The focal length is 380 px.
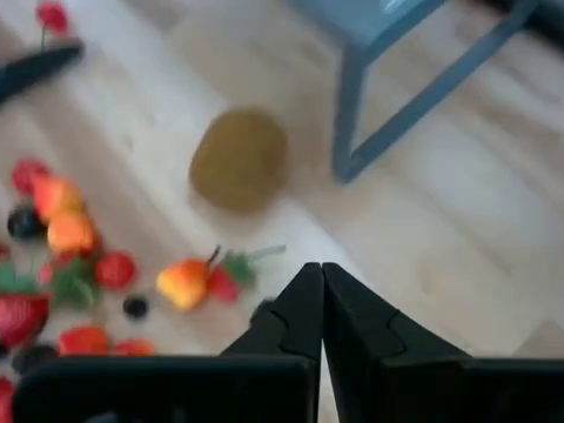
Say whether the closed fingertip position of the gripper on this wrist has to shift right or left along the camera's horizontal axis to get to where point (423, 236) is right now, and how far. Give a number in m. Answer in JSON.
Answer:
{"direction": "right", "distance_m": 0.085}

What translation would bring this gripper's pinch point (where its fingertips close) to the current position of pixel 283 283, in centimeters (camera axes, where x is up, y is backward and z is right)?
(-2.9, -14.6, -1.1)

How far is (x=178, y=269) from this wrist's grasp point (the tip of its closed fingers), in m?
0.15

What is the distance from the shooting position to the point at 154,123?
308mm

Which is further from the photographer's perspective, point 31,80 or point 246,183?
point 31,80

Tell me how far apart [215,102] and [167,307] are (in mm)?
164

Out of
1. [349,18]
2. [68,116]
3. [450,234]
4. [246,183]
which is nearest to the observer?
[349,18]

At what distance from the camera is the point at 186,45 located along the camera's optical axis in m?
0.34

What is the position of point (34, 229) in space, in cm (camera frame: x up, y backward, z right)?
(-1.2, -26.2, -16.9)

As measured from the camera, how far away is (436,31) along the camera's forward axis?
1.070 ft

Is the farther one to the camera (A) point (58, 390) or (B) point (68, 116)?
(B) point (68, 116)

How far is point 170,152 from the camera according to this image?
298 mm

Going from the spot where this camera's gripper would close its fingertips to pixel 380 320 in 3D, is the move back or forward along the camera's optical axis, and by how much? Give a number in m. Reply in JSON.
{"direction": "back", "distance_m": 0.038}

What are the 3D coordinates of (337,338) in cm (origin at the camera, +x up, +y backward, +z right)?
(-2.8, -8.4, 1.2)

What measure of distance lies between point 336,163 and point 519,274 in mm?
140

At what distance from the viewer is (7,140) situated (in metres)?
0.31

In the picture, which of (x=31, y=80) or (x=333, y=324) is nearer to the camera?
(x=333, y=324)

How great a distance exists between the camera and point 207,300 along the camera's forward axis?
25.4 cm

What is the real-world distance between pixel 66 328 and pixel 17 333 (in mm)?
27

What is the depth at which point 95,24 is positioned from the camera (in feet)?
1.16

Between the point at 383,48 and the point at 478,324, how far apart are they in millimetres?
178

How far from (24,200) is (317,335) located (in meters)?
0.30

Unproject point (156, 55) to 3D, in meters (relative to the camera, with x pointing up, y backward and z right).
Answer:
(0.135, -0.334, -0.109)

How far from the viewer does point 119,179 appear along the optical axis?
292 millimetres

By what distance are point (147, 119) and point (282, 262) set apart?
0.16 m

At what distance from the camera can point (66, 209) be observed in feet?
0.85

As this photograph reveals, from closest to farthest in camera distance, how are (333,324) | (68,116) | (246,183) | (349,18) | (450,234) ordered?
1. (333,324)
2. (349,18)
3. (246,183)
4. (450,234)
5. (68,116)
